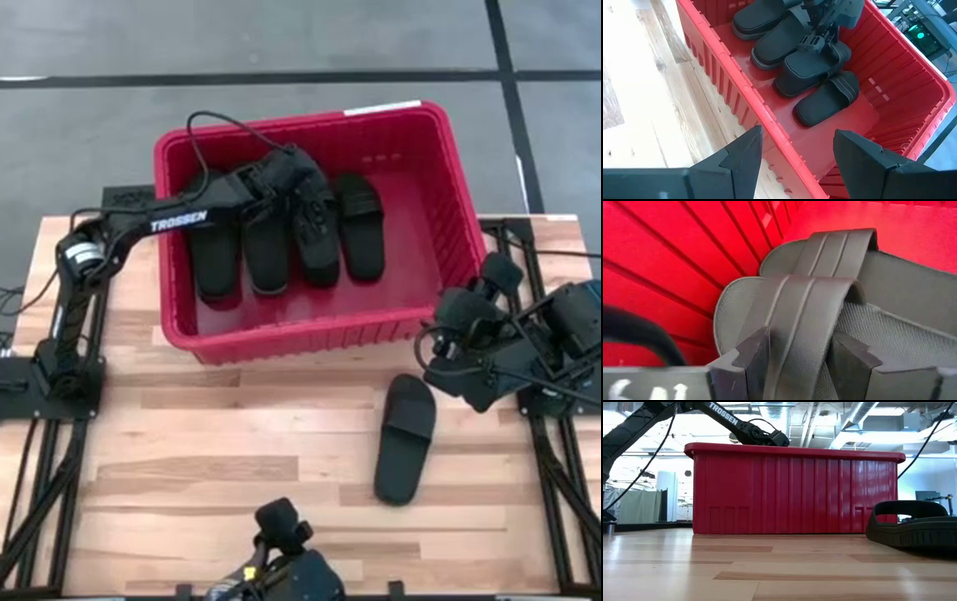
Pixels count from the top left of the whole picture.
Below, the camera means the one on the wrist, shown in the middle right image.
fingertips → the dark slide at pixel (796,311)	1.5 centimetres
